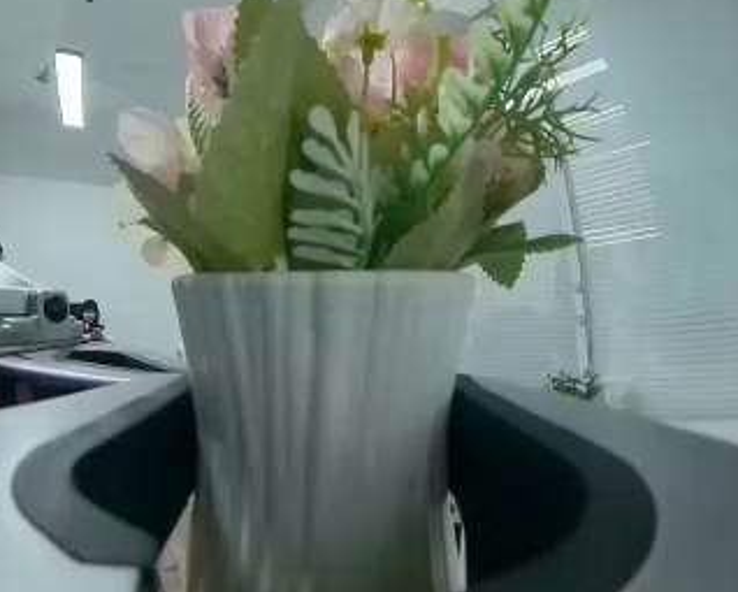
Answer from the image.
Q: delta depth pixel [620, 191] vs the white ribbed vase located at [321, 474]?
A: Around 0.92 m.
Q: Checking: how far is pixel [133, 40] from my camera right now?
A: Around 2.09 m.
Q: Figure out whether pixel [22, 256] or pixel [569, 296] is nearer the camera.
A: Pixel [569, 296].
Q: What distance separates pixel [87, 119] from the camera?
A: Around 3.05 m.
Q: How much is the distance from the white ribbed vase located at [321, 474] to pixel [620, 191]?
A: Around 1.29 m.
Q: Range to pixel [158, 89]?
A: Around 2.87 m.
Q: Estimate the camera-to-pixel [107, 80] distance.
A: Around 2.51 m.
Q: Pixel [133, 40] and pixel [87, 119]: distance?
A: Around 1.67 m.
